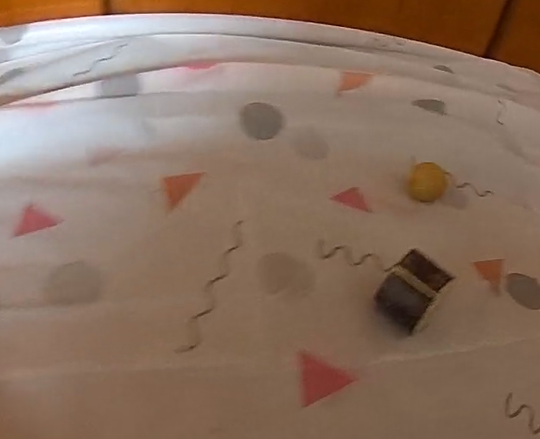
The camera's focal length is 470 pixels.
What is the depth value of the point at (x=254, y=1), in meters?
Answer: approximately 0.405 meters
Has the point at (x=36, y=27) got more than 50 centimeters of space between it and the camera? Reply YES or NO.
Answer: NO
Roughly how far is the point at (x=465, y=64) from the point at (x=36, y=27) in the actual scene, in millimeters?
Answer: approximately 410 millimeters
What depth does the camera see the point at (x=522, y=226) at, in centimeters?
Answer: approximately 30.7 centimeters
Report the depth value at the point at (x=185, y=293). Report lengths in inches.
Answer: approximately 8.5 inches
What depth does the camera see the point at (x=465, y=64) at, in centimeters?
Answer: approximately 45.1 centimeters
